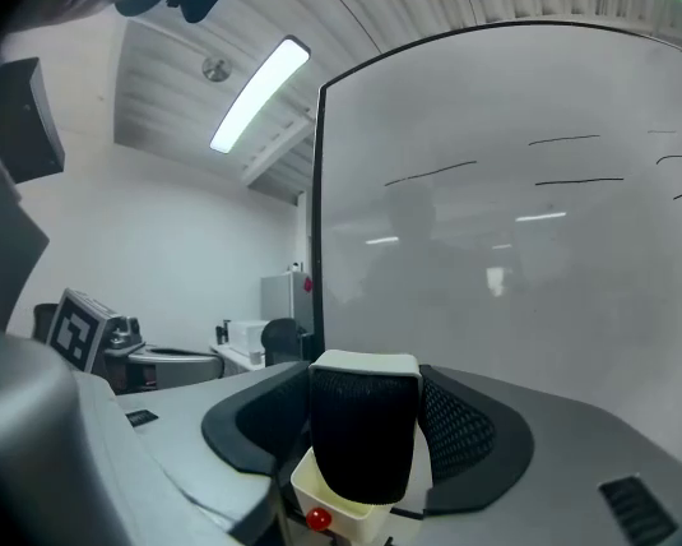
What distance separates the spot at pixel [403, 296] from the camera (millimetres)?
235 millimetres.
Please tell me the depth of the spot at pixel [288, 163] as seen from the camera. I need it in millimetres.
2488 millimetres.
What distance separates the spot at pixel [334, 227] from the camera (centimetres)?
31.0 centimetres.
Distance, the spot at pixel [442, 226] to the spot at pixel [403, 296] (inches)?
4.0 inches.
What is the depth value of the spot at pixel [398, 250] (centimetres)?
24.4 centimetres.
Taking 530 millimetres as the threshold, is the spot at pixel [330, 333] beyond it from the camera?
No.
